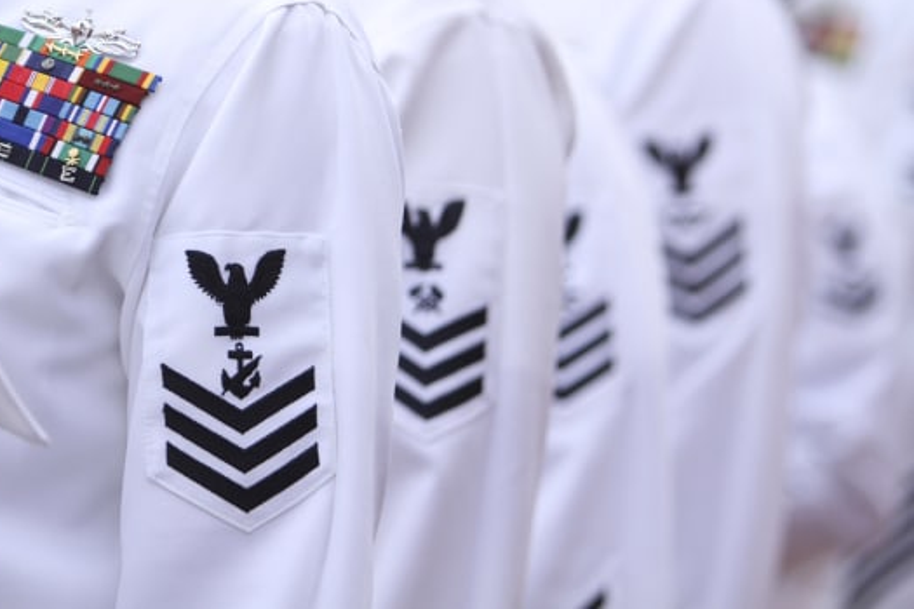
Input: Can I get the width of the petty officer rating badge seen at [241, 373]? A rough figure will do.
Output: Just about 0.1m.
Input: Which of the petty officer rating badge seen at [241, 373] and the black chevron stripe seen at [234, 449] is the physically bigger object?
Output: Looks like the petty officer rating badge.
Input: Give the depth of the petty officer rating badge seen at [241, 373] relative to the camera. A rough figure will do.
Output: Looks like 1.7m.
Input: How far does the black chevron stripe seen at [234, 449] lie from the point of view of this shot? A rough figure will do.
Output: Maybe 1.7m.
